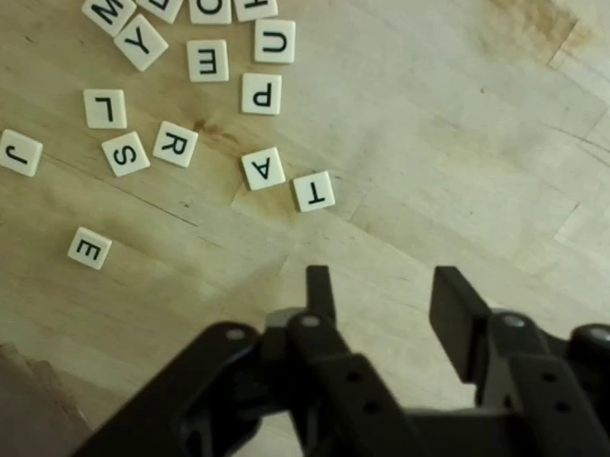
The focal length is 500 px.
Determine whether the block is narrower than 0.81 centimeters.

no

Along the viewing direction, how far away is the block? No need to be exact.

26 centimeters

